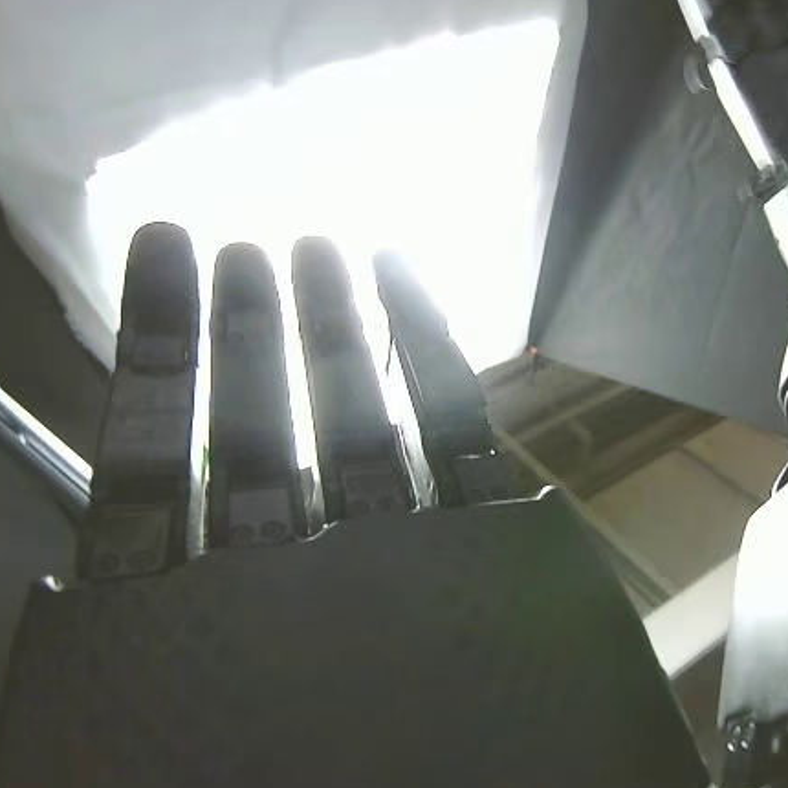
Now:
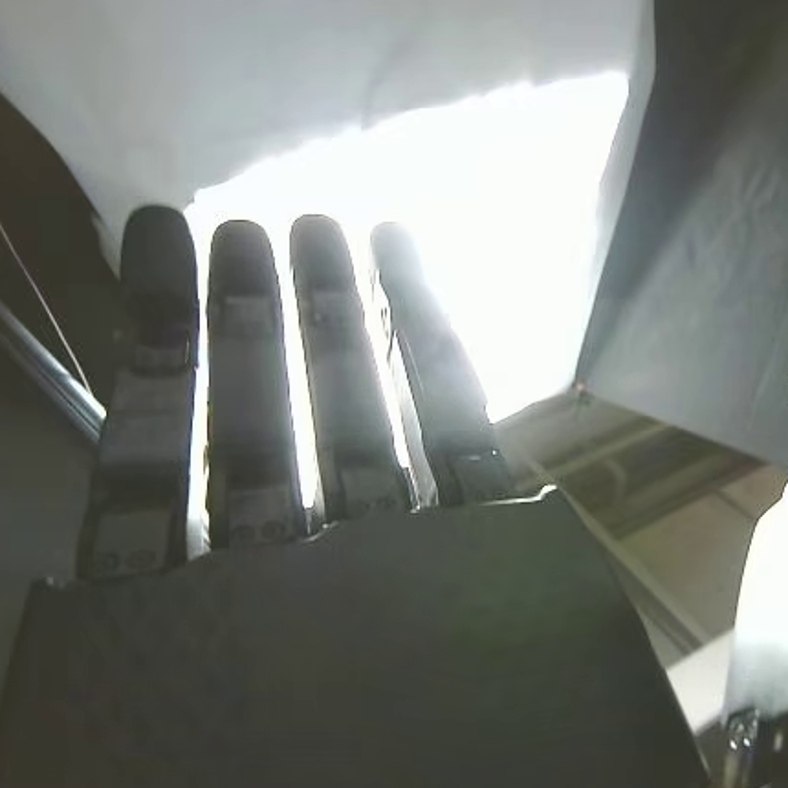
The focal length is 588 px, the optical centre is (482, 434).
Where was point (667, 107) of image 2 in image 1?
[603, 54]
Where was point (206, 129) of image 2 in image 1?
[100, 91]
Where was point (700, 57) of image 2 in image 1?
[633, 0]
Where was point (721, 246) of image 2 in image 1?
[664, 198]
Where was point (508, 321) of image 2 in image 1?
[453, 286]
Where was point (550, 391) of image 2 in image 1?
[505, 356]
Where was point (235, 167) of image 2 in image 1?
[137, 132]
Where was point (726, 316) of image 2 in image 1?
[674, 270]
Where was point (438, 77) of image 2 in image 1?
[353, 27]
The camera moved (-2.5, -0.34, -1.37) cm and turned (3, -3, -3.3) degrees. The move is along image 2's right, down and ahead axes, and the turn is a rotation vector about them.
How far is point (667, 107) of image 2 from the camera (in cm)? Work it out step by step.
Same point in image 1: (603, 54)
Lens distortion: too large to triangulate
Depth ≈ 73.8 cm
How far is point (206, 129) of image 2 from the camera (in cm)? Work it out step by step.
Same point in image 1: (100, 91)
Lens distortion: too large to triangulate
Depth ≈ 44.7 cm
